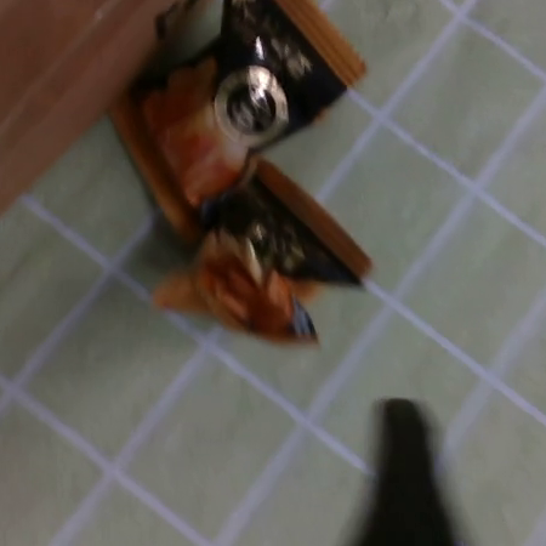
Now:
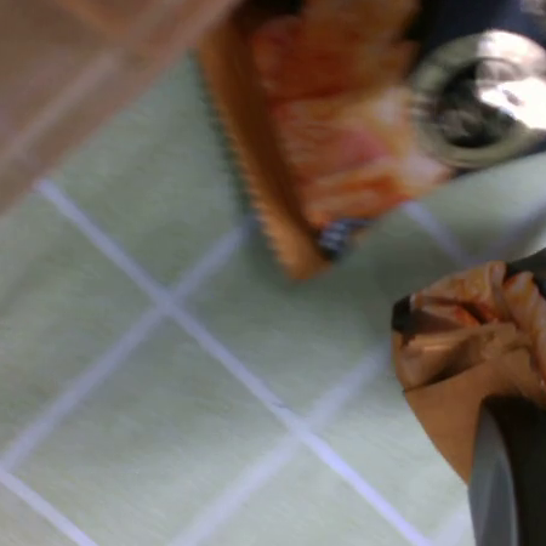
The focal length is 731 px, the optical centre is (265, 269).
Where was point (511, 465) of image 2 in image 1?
on the gripper
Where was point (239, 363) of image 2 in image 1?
[161, 299]
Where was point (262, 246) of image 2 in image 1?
[166, 224]
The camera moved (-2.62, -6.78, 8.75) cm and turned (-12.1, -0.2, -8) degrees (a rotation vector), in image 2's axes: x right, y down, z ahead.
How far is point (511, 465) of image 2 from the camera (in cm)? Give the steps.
Match in image 1: it moves with the camera, so can't triangulate
Depth ≈ 9.2 cm
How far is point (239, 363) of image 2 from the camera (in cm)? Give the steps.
Match in image 1: (161, 299)
Lens distortion: small
With the camera's turn undone = (161, 299) rotated by (12.1, 0.2, 8) degrees = (170, 129)
Shift in y = 129 - 363 = -234 px
Pixels from centre = 129 - 269 = -140 px
Depth = (focal length * move down - pixels from centre * move ahead) / shift = (731 * (-6.78) - (-140) * 8.75) / (-234) = (-4956.18 - (-1225)) / (-234) = -3731.18 / (-234) = 15.9 cm
